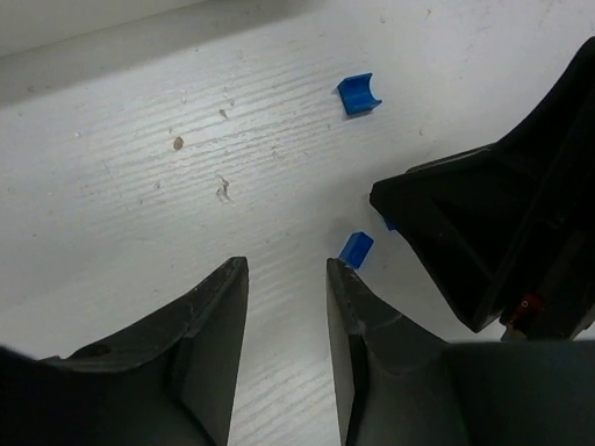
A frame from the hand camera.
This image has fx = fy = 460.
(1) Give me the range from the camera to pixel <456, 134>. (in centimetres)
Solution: 24.5
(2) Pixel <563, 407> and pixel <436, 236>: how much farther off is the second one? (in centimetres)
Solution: 14.9
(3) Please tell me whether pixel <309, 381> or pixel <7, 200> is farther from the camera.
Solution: pixel <309, 381>
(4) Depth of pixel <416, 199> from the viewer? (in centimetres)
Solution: 18.3
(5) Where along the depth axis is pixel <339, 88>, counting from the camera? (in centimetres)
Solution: 22.2
